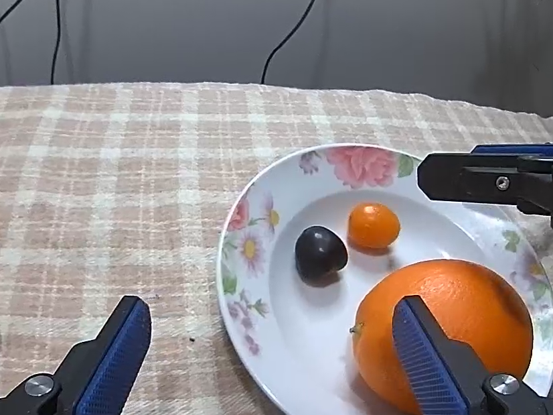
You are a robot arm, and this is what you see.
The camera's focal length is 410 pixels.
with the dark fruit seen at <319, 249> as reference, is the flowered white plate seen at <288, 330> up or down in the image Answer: down
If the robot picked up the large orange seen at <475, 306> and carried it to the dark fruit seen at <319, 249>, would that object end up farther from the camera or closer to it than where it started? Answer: farther
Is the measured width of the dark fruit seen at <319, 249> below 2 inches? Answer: yes
